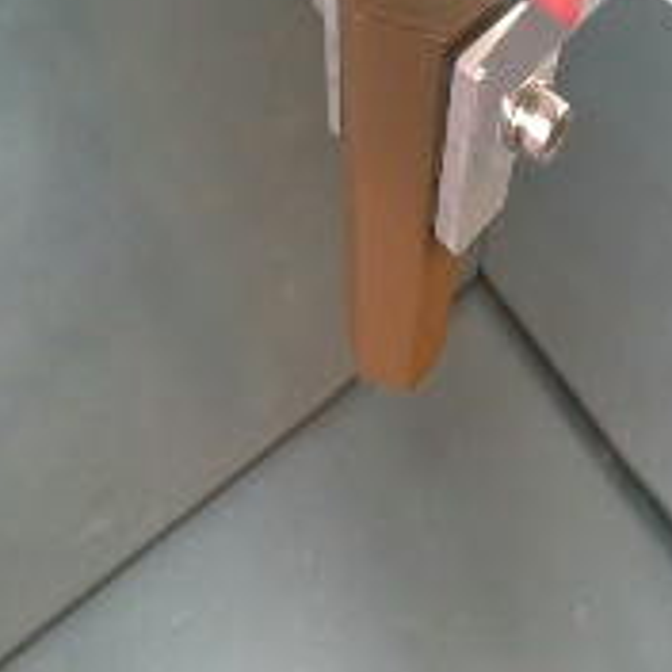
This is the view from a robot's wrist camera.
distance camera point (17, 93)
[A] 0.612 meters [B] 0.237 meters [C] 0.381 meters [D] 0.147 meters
B
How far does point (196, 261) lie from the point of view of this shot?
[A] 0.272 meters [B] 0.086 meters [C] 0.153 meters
A
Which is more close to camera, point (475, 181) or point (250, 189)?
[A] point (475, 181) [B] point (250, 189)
A
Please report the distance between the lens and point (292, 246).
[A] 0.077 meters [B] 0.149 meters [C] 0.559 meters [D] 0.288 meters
D
